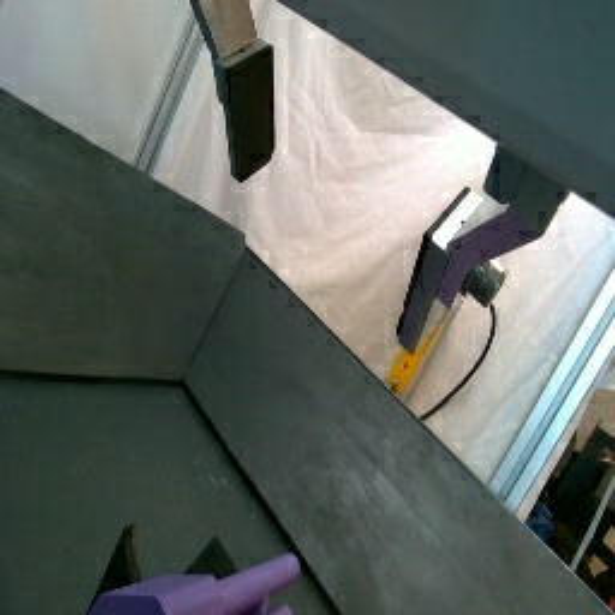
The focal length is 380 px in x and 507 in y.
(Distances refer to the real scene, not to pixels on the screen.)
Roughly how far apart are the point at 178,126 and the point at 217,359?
602mm

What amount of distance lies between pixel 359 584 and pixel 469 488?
0.16m

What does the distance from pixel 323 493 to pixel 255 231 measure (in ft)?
1.45

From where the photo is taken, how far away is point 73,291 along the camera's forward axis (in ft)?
1.30

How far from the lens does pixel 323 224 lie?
68.5 cm

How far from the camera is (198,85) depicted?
36.50 inches

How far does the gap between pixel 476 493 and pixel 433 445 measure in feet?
0.20

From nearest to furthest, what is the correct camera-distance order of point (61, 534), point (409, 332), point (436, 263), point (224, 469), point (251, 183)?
point (436, 263) → point (409, 332) → point (61, 534) → point (224, 469) → point (251, 183)

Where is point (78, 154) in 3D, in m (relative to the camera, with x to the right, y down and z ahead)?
(-0.250, -0.131, 0.418)

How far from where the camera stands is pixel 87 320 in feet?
1.33

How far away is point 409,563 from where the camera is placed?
0.40 meters

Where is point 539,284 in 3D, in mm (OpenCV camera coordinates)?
(332, -26, 519)

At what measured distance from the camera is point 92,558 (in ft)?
0.89

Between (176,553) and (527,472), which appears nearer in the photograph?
(176,553)

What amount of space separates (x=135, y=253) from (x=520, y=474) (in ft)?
1.74

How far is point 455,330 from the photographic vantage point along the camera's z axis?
1.882 feet

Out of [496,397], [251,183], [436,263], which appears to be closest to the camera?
[436,263]

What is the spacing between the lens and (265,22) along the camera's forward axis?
2.784ft

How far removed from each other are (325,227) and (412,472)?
358 mm

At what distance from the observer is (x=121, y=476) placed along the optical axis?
343mm

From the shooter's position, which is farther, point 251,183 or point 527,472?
point 251,183

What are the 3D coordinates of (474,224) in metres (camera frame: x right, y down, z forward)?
(0.047, -0.017, 0.100)

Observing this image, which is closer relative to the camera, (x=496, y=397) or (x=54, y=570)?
(x=54, y=570)
